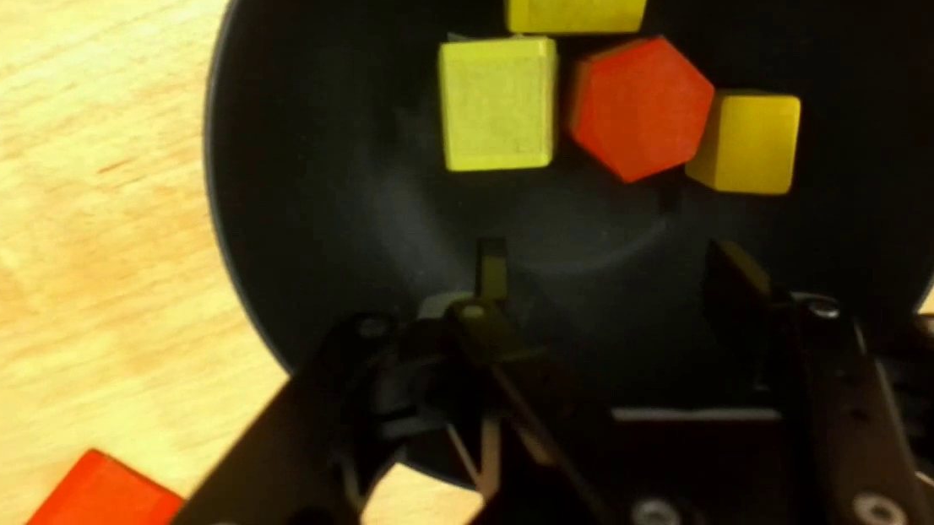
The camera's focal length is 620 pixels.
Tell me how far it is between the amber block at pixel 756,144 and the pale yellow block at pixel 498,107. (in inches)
2.8
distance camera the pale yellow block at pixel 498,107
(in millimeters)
167
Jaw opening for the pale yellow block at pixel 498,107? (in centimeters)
3.1
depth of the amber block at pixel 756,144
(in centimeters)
17.2
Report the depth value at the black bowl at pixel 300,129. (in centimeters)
16.5
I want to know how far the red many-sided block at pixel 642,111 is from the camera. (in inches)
6.7
